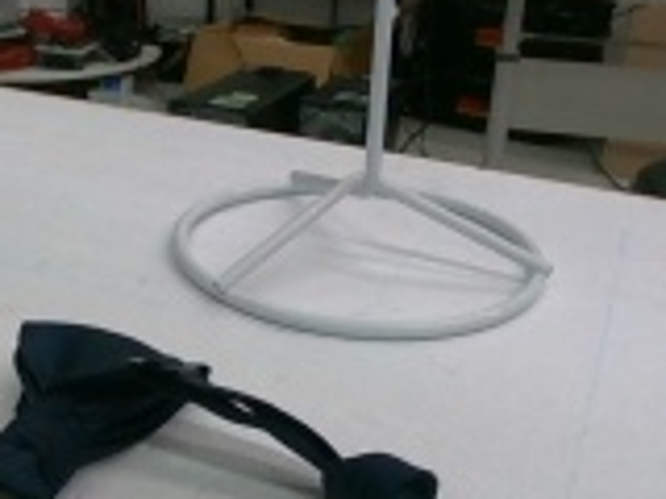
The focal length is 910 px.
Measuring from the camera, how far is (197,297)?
301mm

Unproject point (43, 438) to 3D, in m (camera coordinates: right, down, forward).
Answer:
(-0.063, 0.041, 0.190)

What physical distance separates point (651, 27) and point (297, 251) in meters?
2.064

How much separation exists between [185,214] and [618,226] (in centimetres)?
18.0

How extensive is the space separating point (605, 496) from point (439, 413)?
4.6 cm

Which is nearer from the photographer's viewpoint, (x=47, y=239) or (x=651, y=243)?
(x=47, y=239)

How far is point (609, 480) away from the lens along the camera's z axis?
0.230 m

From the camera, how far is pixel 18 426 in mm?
191

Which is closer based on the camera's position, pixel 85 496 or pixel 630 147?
pixel 85 496

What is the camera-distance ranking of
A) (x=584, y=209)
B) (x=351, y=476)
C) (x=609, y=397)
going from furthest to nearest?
(x=584, y=209), (x=609, y=397), (x=351, y=476)

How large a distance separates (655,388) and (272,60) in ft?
7.966

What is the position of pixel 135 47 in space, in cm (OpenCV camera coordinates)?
(-71.1, -72.3, 316.9)

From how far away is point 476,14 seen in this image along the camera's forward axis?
2735 millimetres

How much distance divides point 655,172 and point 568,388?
1.046m

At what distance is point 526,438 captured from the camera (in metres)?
0.243

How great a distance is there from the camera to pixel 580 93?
6.209ft

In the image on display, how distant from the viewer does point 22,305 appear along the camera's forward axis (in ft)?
0.929

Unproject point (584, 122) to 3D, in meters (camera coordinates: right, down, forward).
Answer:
(0.506, -0.261, 1.928)

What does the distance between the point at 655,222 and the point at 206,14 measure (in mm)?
3187

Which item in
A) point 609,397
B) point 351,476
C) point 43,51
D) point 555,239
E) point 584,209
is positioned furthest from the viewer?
point 43,51

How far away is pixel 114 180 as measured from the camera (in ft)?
1.324

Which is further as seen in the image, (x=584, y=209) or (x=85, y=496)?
(x=584, y=209)

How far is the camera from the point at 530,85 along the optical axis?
6.201 feet
